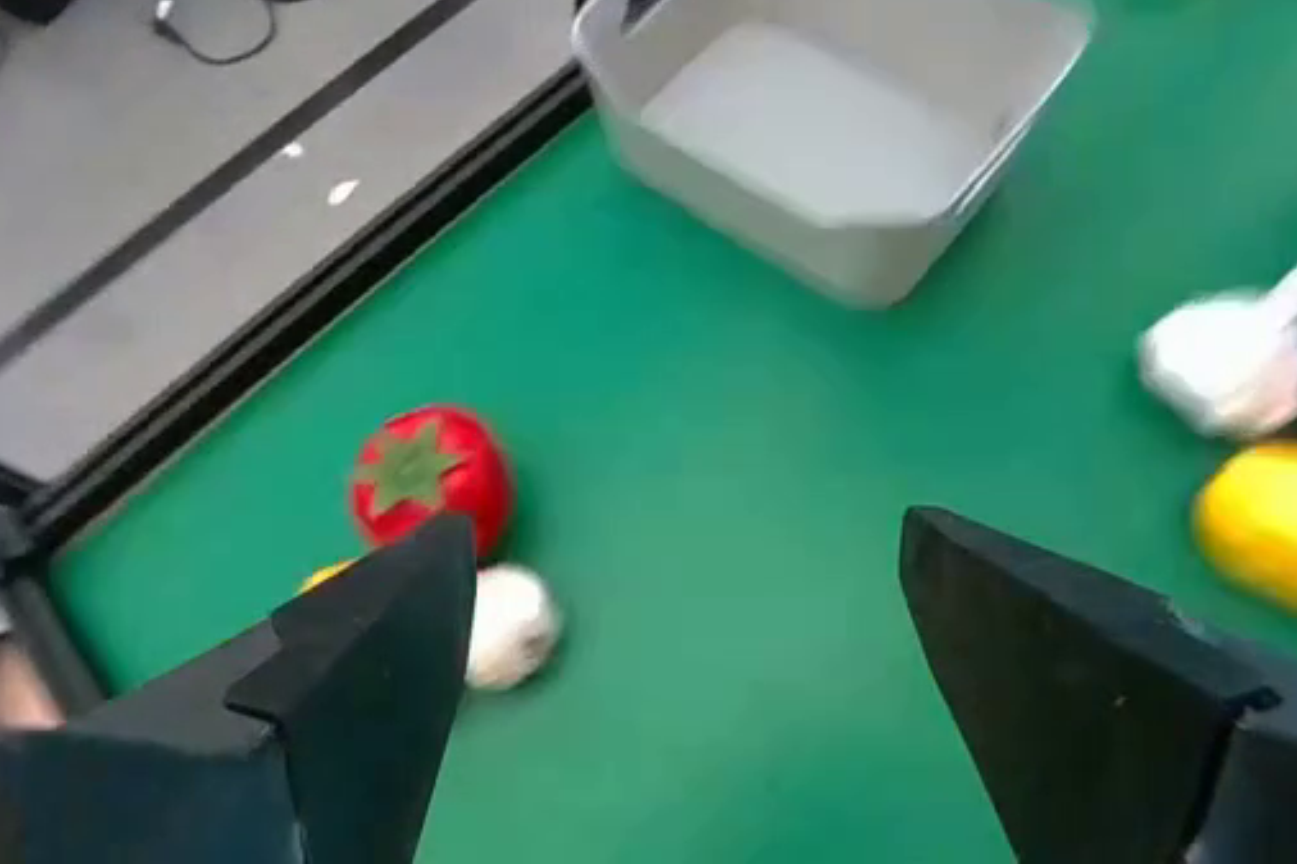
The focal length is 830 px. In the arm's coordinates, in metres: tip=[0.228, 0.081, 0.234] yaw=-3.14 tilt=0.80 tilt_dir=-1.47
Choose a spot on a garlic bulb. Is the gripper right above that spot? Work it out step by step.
Garlic bulb: at (511, 631)
Where the gripper would land: (699, 722)
Error right in the picture: about -0.071 m
Error up in the picture: about 0.031 m
Picture right, in the arm's axes = (cos(yaw), sin(yaw)) = (cos(-3.14), sin(-3.14)) = (-1.000, -0.002)
Picture up, in the arm's axes = (-sin(yaw), cos(yaw)) = (0.002, -1.000)
Move = error right * picture right + error up * picture up = -0.071 * (-1.000, -0.002) + 0.031 * (0.002, -1.000) = (0.071, -0.031) m
Target = tip + move = (0.228, 0.081) + (0.071, -0.031) = (0.299, 0.050) m
Length of the move = sqrt(0.071^2 + (-0.031)^2) = 0.077 m
Lined up (within 0.02 m)? 0.077 >= 0.02, so no
